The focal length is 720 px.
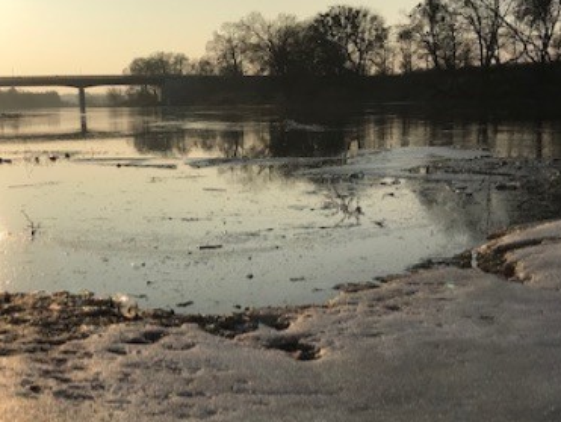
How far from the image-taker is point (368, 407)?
3897mm

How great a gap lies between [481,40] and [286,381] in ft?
242

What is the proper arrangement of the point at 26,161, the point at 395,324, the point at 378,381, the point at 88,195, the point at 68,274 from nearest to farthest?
the point at 378,381
the point at 395,324
the point at 68,274
the point at 88,195
the point at 26,161

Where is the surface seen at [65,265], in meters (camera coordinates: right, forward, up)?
(-2.29, 7.47, -0.58)

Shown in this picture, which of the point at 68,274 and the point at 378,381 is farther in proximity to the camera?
the point at 68,274

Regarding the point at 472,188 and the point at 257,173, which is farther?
the point at 257,173

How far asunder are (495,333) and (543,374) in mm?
795

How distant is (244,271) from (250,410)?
3.47 meters

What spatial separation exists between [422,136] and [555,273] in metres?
21.4

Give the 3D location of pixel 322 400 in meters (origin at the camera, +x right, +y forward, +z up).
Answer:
(0.24, 3.99, -1.06)

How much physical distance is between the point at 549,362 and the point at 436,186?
9.28 m

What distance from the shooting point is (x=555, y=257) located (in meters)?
7.07

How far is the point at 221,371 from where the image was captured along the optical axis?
173 inches

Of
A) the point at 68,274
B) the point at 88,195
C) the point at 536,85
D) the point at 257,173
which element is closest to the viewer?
the point at 68,274

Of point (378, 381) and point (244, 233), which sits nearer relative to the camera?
point (378, 381)

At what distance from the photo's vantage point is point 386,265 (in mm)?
7540

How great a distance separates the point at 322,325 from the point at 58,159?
1698 cm

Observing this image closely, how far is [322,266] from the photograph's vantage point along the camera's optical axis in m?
7.45

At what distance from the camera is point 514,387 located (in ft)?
13.4

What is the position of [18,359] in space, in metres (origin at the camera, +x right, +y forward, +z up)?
(-1.70, 4.49, -0.96)

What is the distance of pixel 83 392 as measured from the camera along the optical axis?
398cm

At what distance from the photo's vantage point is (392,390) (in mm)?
4125

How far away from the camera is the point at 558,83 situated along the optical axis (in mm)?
55397
